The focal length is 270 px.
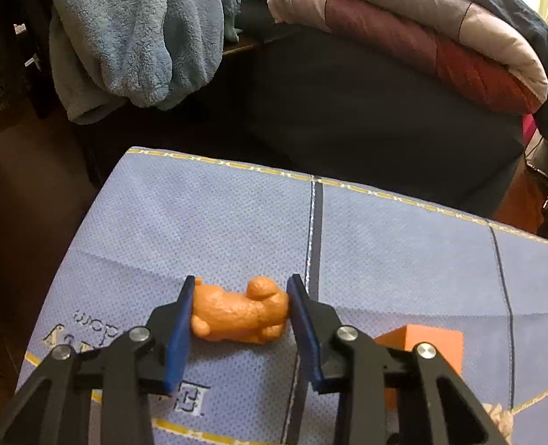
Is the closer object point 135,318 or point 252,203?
point 135,318

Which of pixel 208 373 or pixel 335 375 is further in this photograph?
pixel 208 373

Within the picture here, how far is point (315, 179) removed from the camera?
0.597ft

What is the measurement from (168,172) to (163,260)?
6.5 cm

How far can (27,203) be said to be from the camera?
29.01 inches

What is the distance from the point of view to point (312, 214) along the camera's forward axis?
165 millimetres

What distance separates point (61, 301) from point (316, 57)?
556 mm

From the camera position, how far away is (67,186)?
2.624ft

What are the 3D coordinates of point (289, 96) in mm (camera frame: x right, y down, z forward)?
(39, -282, 564)

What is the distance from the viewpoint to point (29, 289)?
1.913 feet

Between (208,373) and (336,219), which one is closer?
(208,373)

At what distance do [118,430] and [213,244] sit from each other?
0.369 feet

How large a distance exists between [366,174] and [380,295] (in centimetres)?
45.7

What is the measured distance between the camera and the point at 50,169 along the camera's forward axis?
830mm

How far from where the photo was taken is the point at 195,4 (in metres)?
0.30

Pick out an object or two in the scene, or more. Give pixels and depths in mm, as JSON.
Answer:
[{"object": "orange figurine", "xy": [238, 313], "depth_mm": 104}, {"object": "blue tablecloth", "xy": [398, 239], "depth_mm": 164}]

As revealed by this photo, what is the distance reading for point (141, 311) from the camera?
11.8cm

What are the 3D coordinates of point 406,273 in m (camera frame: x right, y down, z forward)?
(0.082, 0.031, 0.150)
